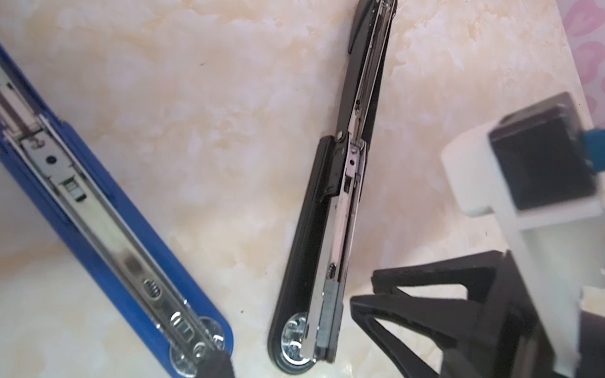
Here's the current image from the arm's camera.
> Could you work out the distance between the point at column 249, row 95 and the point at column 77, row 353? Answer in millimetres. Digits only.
165
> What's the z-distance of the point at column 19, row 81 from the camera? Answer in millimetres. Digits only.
163
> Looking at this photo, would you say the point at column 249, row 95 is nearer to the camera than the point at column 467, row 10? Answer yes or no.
Yes
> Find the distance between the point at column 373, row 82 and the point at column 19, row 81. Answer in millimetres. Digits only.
207
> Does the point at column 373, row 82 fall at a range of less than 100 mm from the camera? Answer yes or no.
No
